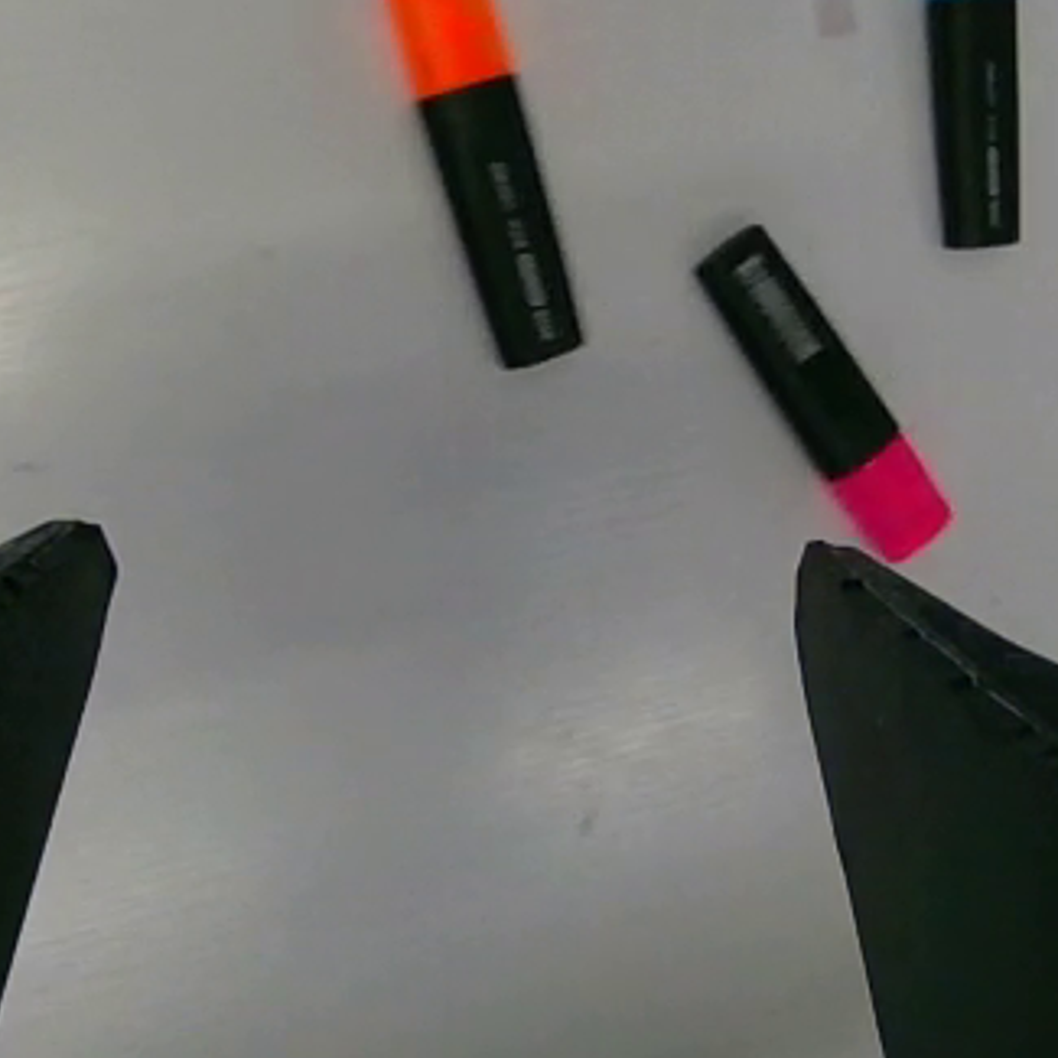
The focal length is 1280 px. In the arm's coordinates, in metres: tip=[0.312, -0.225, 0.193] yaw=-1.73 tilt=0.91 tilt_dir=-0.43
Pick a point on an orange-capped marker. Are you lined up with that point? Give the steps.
Orange-capped marker: pixel (483, 154)
Going straight down, the gripper lands at: (234, 470)
Gap right in the picture: about 0.059 m
Gap up in the picture: about 0.080 m
Picture right, in the arm's axes = (cos(yaw), sin(yaw)) = (cos(-1.73), sin(-1.73)) = (-0.159, -0.987)
Picture up, in the arm's axes = (-sin(yaw), cos(yaw)) = (0.987, -0.159)
Move = gap right * picture right + gap up * picture up = 0.059 * (-0.159, -0.987) + 0.080 * (0.987, -0.159) = (0.070, -0.071) m
Target = tip + move = (0.312, -0.225) + (0.070, -0.071) = (0.382, -0.296) m
Length of the move = sqrt(0.070^2 + (-0.071)^2) = 0.100 m
Lined up (within 0.02 m)? 0.100 >= 0.02, so no
